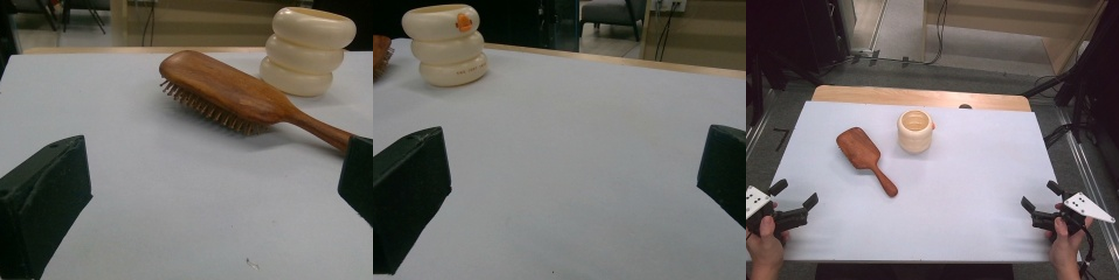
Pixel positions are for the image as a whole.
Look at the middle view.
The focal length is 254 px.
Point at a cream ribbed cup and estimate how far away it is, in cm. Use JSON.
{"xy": [448, 43], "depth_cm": 34.1}
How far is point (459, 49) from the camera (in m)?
0.349
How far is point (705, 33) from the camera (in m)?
1.257
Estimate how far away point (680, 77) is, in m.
0.357
